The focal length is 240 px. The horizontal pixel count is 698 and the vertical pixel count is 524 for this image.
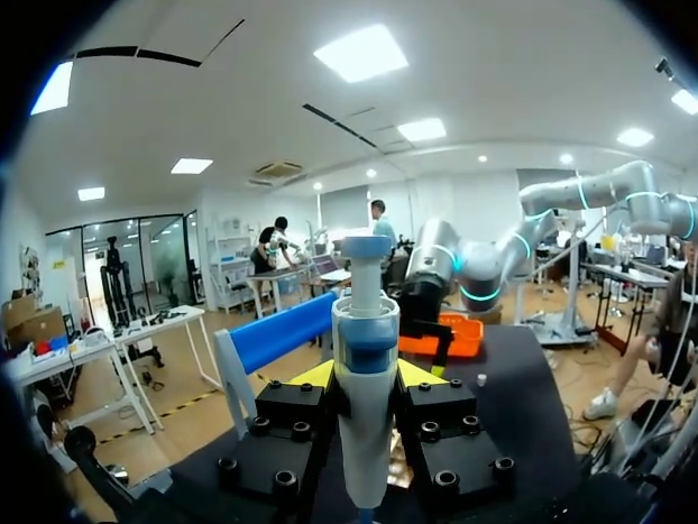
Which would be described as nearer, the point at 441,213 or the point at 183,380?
the point at 183,380

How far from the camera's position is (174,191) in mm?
3798

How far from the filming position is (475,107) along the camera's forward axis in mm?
2112

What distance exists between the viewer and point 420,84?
5.927ft

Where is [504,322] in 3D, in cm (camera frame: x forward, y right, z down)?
(235.3, 185.5, 71.5)

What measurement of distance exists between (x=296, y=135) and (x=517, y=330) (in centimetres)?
322.5

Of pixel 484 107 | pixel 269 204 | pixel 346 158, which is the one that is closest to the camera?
pixel 484 107

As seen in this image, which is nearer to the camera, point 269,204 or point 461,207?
point 461,207

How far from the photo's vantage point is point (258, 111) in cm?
207.1

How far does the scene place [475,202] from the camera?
4.728 metres

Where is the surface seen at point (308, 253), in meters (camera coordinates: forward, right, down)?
(3.136, -0.543, -0.120)

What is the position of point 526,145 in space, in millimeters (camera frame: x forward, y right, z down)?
(2750, 2862, -1979)

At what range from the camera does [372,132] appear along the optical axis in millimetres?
3051

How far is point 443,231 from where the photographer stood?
0.507 meters

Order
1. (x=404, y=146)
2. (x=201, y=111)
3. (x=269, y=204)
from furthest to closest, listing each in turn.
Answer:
1. (x=269, y=204)
2. (x=404, y=146)
3. (x=201, y=111)

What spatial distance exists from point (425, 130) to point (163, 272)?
6017 millimetres

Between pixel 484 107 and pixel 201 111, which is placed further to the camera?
pixel 484 107

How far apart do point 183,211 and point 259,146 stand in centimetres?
335.5

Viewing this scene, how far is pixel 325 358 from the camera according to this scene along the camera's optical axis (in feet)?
1.880

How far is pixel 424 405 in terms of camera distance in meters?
0.062

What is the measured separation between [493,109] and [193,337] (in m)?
5.149

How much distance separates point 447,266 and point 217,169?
422.5cm

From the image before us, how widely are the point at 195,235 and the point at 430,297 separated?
6184 millimetres
